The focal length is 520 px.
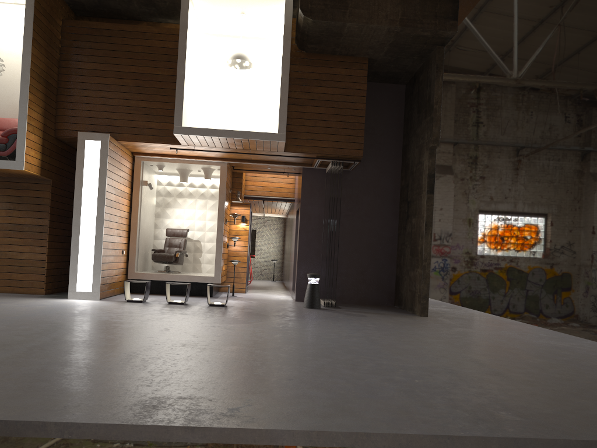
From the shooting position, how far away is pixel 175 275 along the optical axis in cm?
1133

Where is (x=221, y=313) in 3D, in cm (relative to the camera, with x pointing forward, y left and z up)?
(851, 126, -105)

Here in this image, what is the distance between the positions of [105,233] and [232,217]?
402 centimetres

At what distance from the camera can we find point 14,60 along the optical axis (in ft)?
32.7

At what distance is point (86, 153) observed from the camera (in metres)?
9.54

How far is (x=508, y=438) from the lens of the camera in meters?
3.05

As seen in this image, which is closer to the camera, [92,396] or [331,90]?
[92,396]

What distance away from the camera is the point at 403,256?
11.2 metres

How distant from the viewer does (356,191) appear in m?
11.7

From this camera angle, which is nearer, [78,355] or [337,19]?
[78,355]

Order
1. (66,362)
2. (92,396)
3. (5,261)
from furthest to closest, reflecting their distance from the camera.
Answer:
(5,261) > (66,362) > (92,396)

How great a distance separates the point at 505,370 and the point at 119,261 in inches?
319

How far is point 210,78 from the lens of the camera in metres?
11.0

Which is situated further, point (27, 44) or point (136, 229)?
point (136, 229)

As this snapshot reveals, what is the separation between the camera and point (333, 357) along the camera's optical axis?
521cm

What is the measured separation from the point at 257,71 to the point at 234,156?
188 cm

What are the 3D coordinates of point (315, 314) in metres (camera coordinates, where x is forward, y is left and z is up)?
(9.21, -0.30, -1.15)

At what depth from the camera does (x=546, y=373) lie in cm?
503

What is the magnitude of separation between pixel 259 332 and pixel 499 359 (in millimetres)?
2875

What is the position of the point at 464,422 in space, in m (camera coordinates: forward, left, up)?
(3.30, -1.06, -1.10)

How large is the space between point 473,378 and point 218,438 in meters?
2.62

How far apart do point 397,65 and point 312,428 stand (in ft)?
30.6

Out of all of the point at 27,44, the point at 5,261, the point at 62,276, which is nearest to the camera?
the point at 27,44
